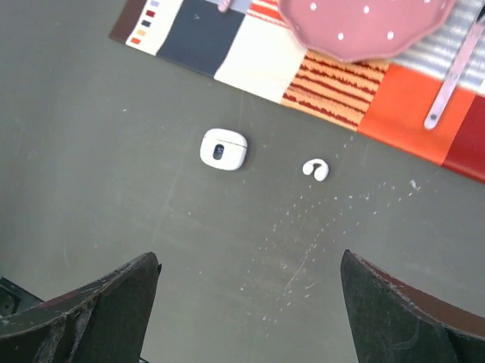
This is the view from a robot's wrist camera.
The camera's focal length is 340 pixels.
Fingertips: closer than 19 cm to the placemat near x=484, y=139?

No

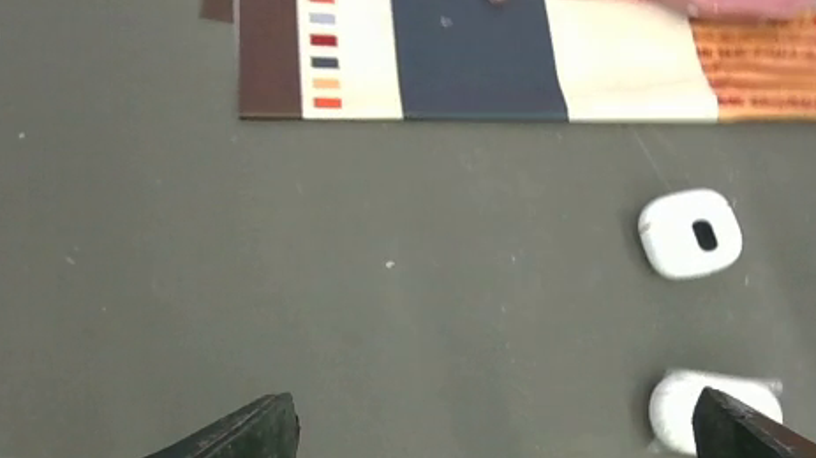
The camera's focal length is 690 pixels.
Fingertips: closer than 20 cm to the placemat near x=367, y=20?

No

